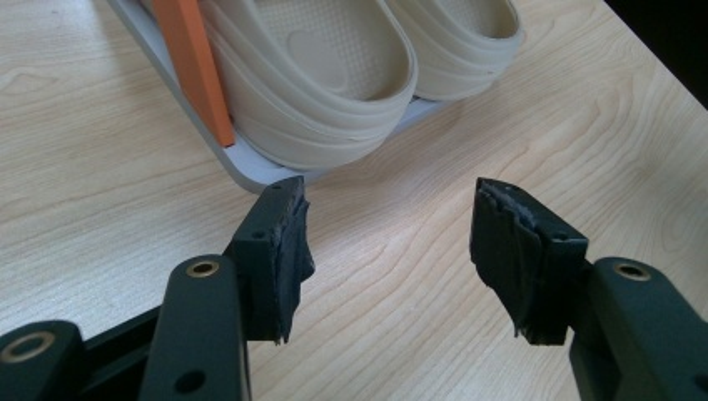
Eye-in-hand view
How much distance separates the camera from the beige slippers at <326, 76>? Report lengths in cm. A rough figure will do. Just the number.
18
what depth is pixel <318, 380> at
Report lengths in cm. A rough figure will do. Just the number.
16
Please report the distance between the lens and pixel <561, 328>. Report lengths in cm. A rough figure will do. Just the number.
8
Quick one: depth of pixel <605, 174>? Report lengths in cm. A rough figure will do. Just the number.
30
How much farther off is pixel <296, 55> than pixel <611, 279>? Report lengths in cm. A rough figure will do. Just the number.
11
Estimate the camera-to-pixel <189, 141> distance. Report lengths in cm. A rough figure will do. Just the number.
18
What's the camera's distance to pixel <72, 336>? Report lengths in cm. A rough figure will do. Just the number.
5
